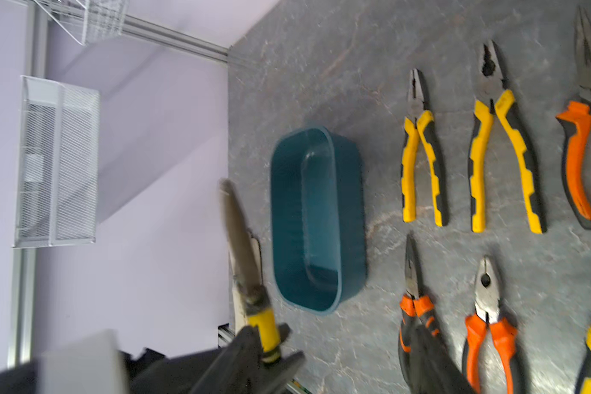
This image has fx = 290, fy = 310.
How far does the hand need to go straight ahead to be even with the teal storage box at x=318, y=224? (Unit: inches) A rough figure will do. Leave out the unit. 13
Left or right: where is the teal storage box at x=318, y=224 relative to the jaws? left
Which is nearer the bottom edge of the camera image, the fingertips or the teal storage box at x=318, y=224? the fingertips
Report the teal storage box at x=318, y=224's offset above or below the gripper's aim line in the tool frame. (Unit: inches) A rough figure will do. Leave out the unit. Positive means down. 7
